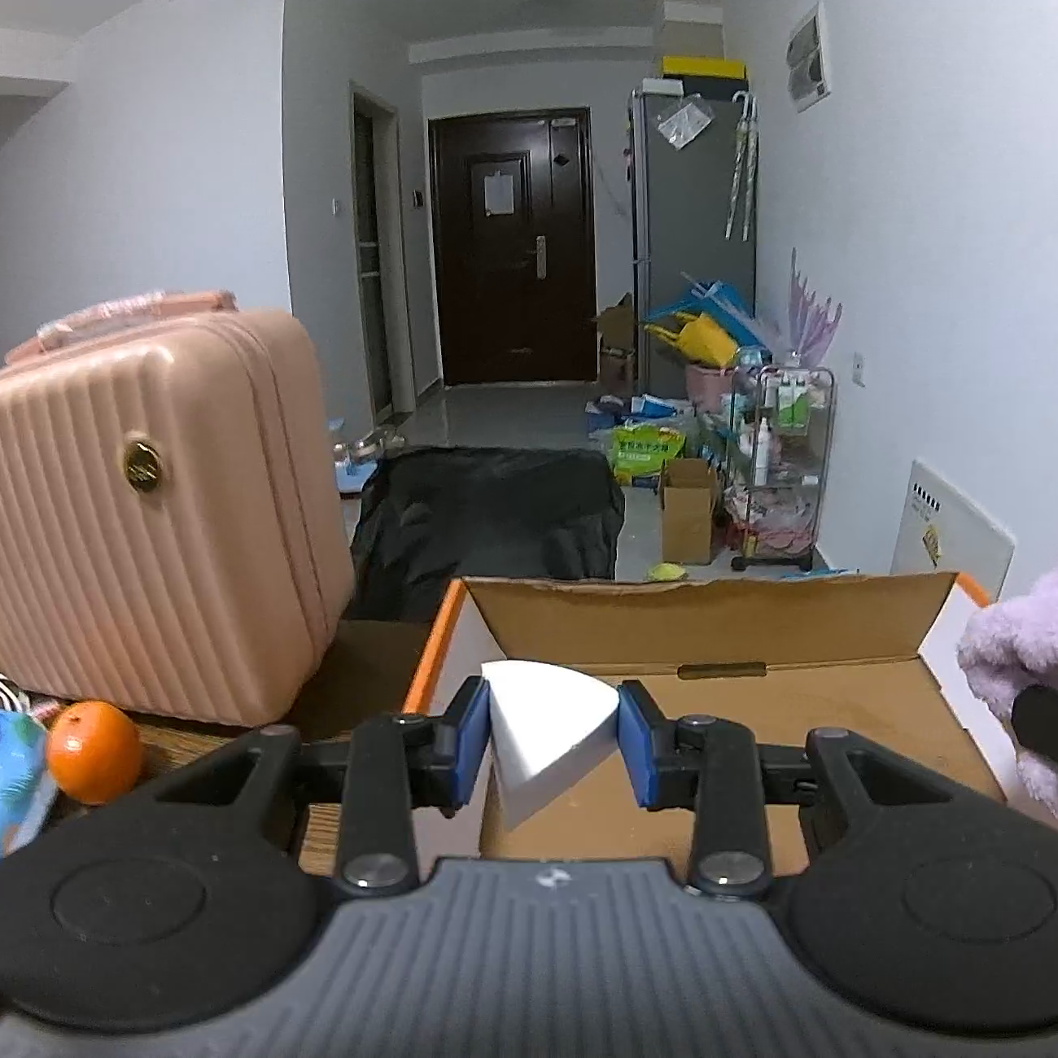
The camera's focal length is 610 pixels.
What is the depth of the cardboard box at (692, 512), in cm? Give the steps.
Actual size: about 16.9 cm
Opposite edges: (662, 512), (713, 512)
Apparent size = 713 - 662 = 51 px
Distance from the camera = focal length * actual size / apparent size = 610 * 16.9 / 51 = 202.1 cm
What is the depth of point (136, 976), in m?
0.034
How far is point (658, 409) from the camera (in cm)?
264.0
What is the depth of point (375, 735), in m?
0.097
